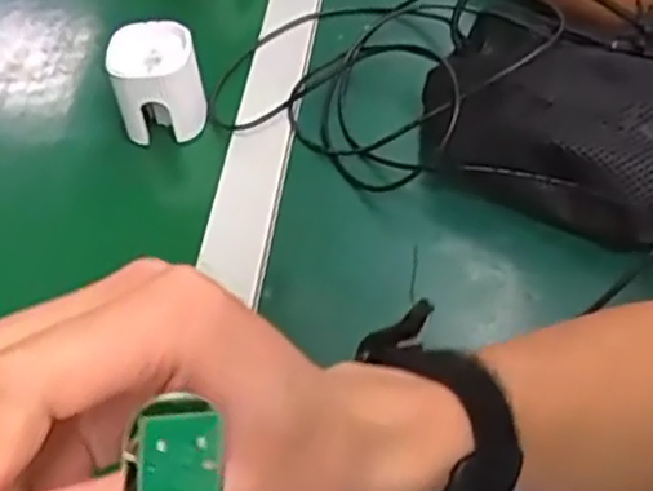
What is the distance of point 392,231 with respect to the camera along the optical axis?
1.805ft

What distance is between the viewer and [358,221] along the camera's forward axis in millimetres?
558

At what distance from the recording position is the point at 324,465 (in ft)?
0.746

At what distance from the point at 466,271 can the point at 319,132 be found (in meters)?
0.148

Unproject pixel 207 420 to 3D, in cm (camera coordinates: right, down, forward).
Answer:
(-2.5, 3.7, 18.9)

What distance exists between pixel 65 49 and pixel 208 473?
58.8 centimetres

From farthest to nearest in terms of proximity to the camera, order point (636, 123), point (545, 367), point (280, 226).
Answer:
point (280, 226) → point (636, 123) → point (545, 367)

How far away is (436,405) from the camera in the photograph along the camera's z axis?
274 millimetres

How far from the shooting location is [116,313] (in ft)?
0.666

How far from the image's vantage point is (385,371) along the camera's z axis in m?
0.291

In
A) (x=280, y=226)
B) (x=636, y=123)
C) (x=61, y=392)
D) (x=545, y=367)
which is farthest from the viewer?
(x=280, y=226)

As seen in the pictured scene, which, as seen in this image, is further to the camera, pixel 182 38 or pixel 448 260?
pixel 182 38

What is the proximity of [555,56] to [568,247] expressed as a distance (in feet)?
0.376

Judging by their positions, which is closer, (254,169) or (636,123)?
(636,123)

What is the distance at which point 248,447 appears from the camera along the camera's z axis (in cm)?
21.0

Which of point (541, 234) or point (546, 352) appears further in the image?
point (541, 234)

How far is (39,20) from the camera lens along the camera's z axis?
0.715m

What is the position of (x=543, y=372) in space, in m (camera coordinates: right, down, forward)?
(0.076, 0.044, 0.310)

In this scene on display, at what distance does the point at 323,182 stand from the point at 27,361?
39.8cm

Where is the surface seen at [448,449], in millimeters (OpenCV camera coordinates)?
(37, 61, 269)

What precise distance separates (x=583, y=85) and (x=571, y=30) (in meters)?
0.042

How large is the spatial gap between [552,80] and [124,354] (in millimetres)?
387

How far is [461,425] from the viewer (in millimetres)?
271
